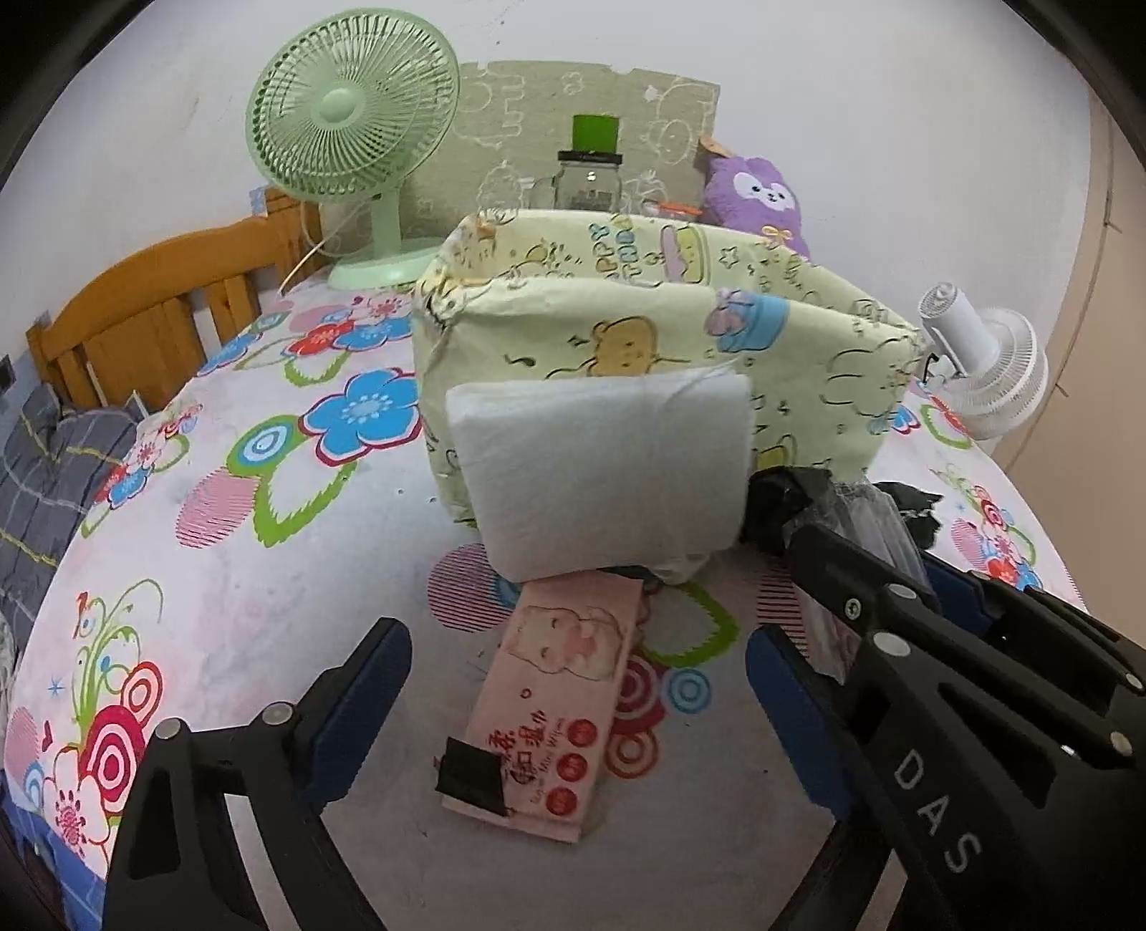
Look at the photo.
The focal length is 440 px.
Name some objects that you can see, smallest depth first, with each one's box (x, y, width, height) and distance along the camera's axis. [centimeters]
pink wet wipes packet: [443, 571, 199, 271]; 11.9 cm
white tissue pack: [446, 367, 309, 215]; 12.4 cm
glass jar: [529, 151, 93, 62]; 38.2 cm
purple plush toy: [701, 138, 108, 120]; 42.2 cm

